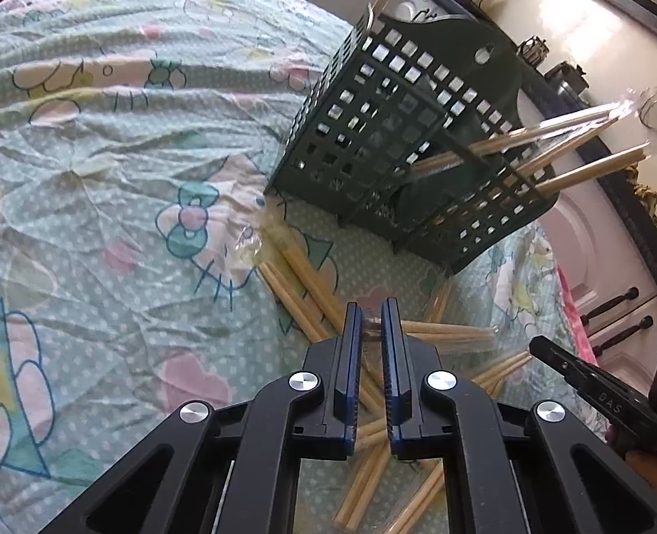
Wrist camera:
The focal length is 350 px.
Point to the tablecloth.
83,154
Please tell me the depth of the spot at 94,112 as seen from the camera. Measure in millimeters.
164
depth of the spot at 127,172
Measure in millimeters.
164
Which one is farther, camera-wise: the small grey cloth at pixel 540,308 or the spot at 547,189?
Can't see any small grey cloth
